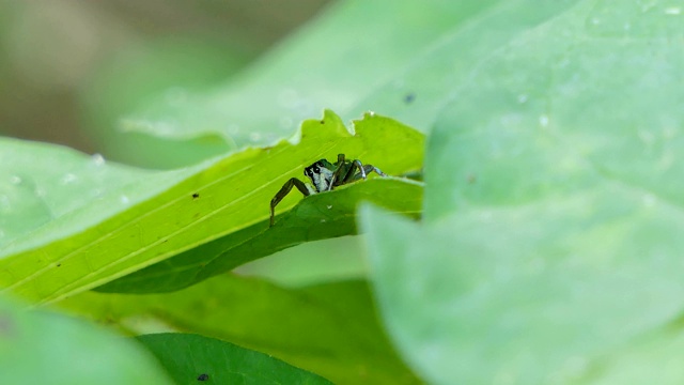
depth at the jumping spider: 166 millimetres
